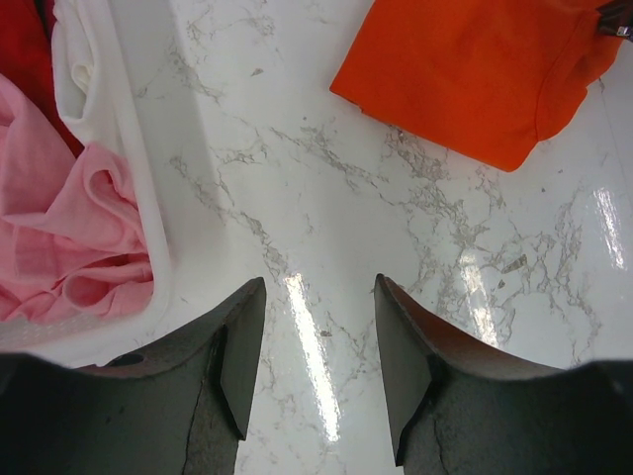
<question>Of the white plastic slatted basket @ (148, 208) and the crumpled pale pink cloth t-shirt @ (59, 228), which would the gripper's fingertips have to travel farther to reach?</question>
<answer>the crumpled pale pink cloth t-shirt</answer>
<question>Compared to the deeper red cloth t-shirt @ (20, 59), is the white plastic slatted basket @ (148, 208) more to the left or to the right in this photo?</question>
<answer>right</answer>
